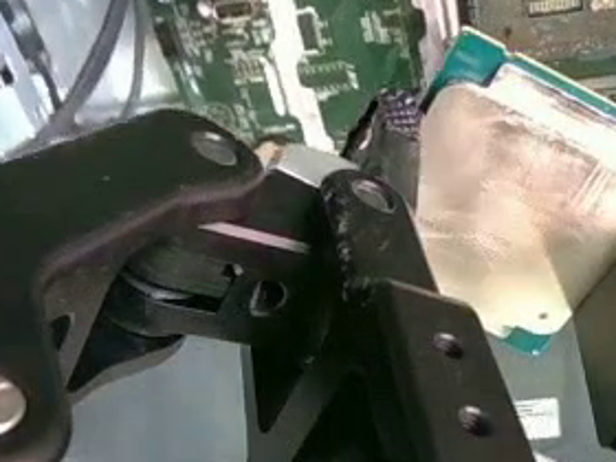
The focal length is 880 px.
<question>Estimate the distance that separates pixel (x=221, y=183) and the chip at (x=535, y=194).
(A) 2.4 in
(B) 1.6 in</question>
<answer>A</answer>
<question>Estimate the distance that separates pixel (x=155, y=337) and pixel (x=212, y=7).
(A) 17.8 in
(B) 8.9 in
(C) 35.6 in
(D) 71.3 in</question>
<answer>B</answer>
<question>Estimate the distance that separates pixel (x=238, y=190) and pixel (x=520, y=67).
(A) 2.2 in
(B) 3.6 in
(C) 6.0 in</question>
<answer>A</answer>
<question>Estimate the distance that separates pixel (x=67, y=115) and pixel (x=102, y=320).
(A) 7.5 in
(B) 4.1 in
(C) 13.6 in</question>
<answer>A</answer>
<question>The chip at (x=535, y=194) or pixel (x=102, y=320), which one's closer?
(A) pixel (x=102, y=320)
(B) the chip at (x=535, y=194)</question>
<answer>A</answer>
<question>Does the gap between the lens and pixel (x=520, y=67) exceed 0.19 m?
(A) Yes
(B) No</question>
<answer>B</answer>
